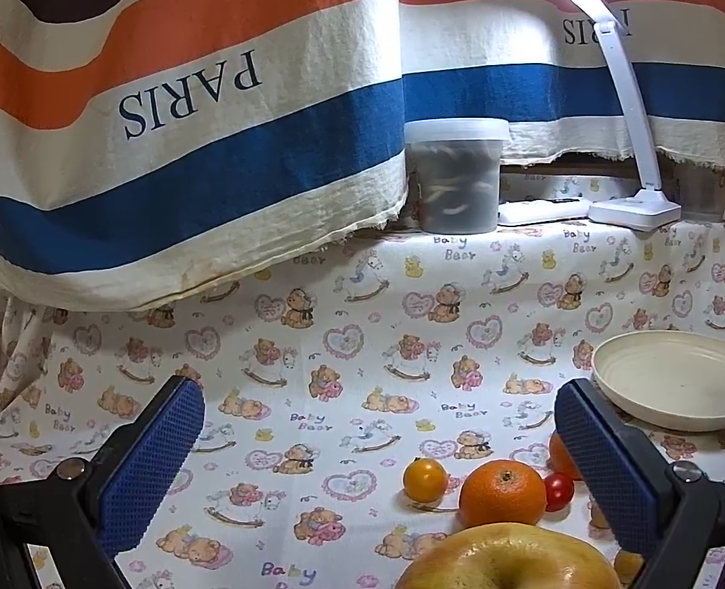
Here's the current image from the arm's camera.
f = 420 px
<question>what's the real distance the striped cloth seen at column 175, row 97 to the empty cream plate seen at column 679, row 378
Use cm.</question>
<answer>52.4</answer>
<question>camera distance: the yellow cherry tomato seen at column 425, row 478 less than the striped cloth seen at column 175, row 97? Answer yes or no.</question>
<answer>yes</answer>
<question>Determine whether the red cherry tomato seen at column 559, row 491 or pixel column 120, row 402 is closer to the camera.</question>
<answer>red cherry tomato seen at column 559, row 491</answer>
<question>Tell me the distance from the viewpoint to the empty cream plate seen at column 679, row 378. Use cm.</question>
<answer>31.5</answer>
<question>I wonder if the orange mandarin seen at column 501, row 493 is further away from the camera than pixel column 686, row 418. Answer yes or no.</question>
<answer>no</answer>
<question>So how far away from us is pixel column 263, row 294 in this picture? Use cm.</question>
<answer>36.2</answer>
